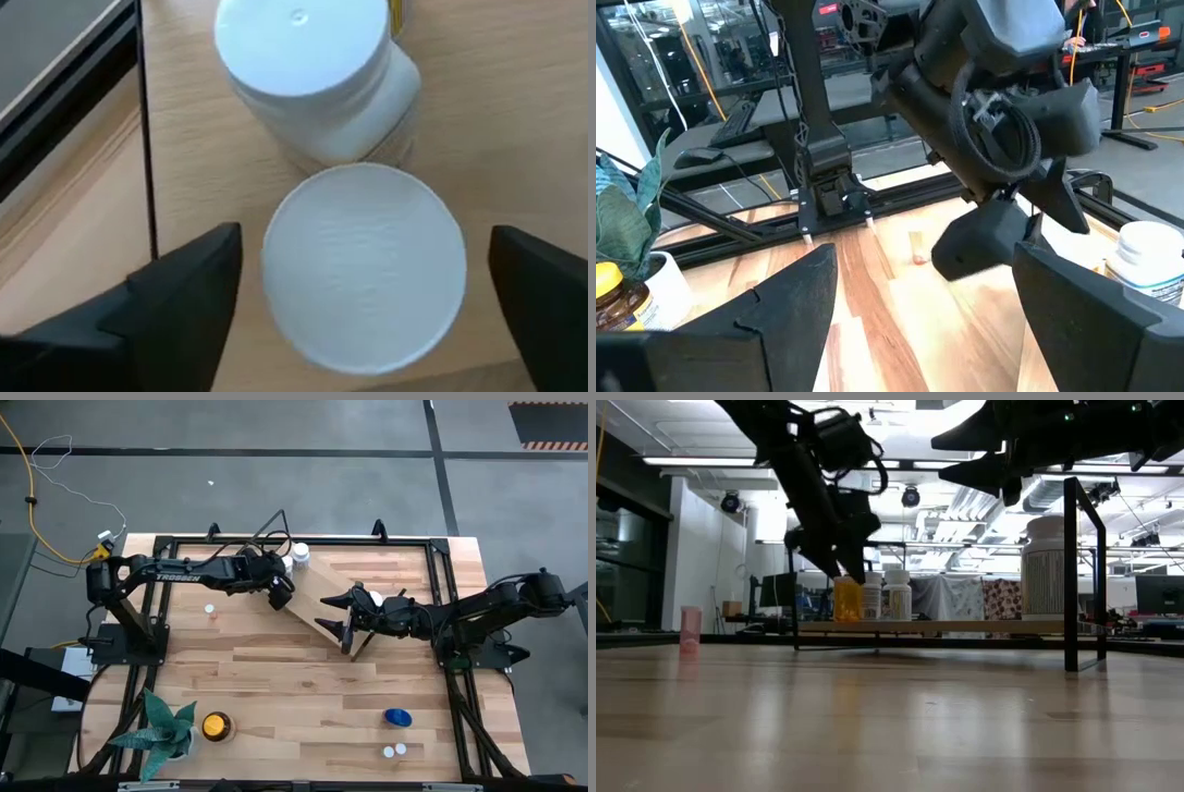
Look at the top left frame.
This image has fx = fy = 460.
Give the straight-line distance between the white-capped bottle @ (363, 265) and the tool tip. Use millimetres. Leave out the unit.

11

